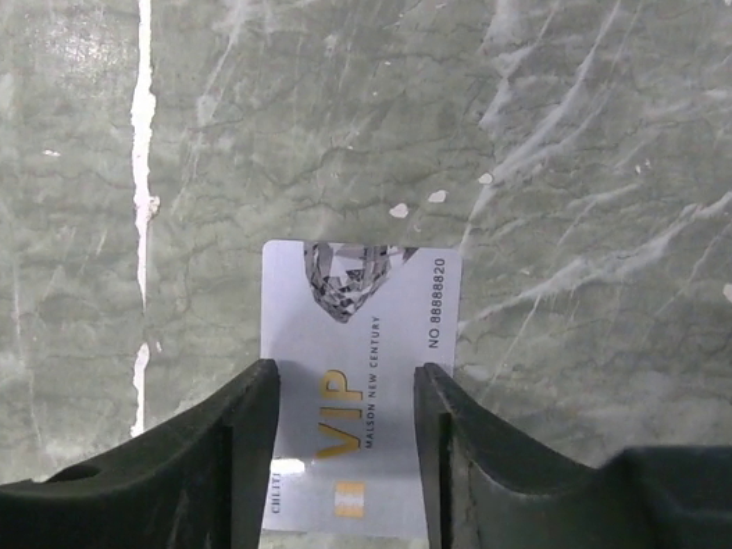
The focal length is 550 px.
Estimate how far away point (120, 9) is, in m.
0.138
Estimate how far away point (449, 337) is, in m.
0.152
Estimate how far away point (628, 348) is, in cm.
15.1
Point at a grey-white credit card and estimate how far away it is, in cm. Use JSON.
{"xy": [354, 314], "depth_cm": 15.1}
